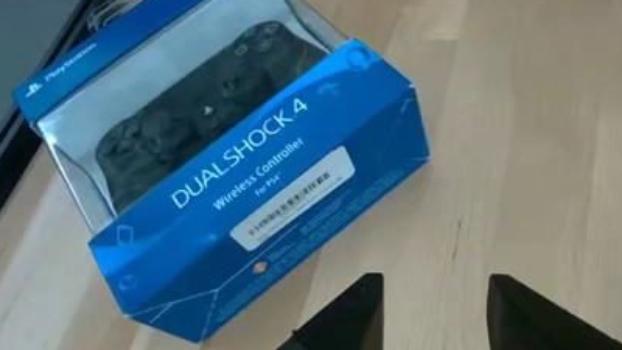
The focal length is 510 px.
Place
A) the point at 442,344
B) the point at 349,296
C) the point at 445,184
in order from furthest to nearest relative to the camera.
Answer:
the point at 445,184 > the point at 442,344 > the point at 349,296

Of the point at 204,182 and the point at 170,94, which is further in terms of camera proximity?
the point at 170,94

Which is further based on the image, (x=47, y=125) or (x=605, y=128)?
(x=47, y=125)

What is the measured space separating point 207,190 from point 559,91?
0.700 feet

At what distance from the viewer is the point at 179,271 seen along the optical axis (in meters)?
0.235

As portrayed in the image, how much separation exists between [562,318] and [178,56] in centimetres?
29.6

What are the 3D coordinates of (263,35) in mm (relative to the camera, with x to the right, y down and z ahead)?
(-27, -85, 324)

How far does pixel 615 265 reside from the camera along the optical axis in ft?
0.764

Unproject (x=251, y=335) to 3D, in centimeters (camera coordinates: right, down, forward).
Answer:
(-3.2, 8.8, 27.8)

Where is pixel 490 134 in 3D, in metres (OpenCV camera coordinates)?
(0.108, -0.025, 0.293)

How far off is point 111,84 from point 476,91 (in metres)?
0.222

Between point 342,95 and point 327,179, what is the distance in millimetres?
42

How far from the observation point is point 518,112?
295 mm

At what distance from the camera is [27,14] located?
2165mm

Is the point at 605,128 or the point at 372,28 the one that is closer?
the point at 605,128

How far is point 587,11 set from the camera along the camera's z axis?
317 millimetres

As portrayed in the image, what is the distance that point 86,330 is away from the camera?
0.312 m

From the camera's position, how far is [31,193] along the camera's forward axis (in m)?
0.383

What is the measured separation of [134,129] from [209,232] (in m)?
0.107

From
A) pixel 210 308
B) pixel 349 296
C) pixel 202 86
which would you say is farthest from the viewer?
pixel 202 86

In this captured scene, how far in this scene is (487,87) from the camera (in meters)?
0.311

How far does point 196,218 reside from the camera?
244 millimetres

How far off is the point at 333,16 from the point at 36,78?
0.645ft
